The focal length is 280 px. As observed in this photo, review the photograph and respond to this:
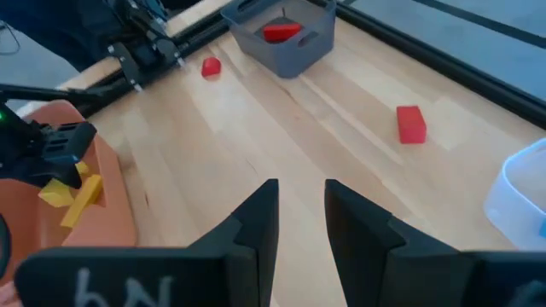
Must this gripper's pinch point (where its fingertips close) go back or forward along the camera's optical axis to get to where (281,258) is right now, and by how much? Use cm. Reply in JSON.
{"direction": "forward", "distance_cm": 21.2}

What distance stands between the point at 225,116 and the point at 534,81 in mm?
1576

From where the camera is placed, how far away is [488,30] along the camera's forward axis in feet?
5.01

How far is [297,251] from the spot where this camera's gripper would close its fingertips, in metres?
0.23

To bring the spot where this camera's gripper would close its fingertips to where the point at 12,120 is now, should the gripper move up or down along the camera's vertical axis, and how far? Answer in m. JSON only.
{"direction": "up", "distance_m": 0.052}

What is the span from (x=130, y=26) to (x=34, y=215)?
38.1 cm

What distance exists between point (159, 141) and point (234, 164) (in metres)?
0.16

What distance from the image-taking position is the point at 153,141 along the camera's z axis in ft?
1.58

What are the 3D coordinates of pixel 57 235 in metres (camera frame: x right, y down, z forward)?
(-0.327, 0.128, 0.414)

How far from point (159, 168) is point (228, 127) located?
0.13m

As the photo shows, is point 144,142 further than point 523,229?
Yes

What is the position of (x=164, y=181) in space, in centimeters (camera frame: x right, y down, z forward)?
(-16.8, 4.6, 42.9)

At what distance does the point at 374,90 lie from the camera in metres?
0.42

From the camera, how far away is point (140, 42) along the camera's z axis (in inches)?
22.03

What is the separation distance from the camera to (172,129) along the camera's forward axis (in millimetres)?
490

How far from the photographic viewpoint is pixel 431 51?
424 millimetres

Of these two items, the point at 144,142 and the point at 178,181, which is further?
the point at 144,142

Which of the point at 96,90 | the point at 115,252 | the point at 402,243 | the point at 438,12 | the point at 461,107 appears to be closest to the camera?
the point at 115,252

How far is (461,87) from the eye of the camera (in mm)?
389

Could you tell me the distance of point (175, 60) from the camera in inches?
22.87

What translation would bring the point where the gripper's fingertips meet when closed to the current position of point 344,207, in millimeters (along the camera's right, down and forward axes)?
(11, -2, -26)

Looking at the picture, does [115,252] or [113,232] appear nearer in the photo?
[115,252]

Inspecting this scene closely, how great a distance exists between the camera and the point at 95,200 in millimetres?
428

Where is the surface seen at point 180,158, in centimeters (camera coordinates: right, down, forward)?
(-14.9, 1.1, 44.7)

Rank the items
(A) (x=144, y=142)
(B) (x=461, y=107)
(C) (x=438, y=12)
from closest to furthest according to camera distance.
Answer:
(B) (x=461, y=107)
(A) (x=144, y=142)
(C) (x=438, y=12)

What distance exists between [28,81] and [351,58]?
9.444ft

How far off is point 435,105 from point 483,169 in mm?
109
